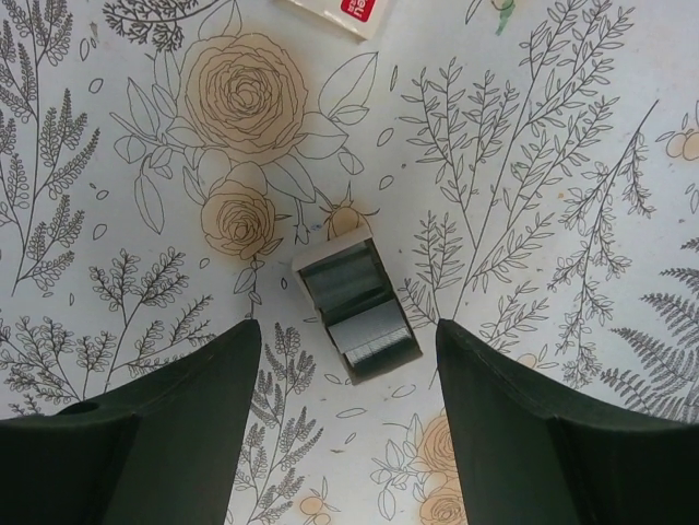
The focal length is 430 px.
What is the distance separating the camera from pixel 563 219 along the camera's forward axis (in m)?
0.164

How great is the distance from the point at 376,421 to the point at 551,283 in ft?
0.309

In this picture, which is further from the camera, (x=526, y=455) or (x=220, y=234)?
(x=220, y=234)

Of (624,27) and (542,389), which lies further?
(624,27)

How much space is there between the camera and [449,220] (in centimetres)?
16.0

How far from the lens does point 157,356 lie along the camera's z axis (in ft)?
0.550

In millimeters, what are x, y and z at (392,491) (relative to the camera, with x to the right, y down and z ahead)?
(20, 107, 204)

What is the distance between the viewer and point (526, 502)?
0.238 feet

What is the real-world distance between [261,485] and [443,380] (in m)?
0.113

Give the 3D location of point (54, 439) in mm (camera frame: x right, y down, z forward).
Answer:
(-33, 19, 47)

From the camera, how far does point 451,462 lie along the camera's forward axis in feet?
0.660

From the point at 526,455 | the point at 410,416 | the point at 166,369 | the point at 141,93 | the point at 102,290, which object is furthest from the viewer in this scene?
the point at 410,416

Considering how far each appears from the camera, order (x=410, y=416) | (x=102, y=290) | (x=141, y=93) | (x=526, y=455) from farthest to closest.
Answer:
(x=410, y=416), (x=102, y=290), (x=141, y=93), (x=526, y=455)

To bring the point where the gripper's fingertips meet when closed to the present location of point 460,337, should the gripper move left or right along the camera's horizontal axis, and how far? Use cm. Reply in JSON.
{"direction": "right", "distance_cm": 3.2}

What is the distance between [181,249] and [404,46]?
103 millimetres

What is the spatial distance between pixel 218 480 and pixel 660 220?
18.2 centimetres

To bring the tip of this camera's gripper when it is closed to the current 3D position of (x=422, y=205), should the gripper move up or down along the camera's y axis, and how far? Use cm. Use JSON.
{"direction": "up", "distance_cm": 4.2}

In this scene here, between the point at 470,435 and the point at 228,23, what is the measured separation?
5.38 inches

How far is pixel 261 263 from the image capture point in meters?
0.159

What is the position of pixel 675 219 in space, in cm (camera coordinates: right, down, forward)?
(13.0, -1.9, 16.9)

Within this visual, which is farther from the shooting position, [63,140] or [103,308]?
[103,308]

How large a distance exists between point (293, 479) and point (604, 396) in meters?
0.149

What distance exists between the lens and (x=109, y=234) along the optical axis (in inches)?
5.89

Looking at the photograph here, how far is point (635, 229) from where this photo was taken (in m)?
0.169

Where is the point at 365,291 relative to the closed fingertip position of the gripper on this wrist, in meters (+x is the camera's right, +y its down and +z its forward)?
(0.007, -0.011, 0.003)

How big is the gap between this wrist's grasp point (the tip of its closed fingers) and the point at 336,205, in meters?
0.042

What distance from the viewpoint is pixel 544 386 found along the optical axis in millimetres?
85
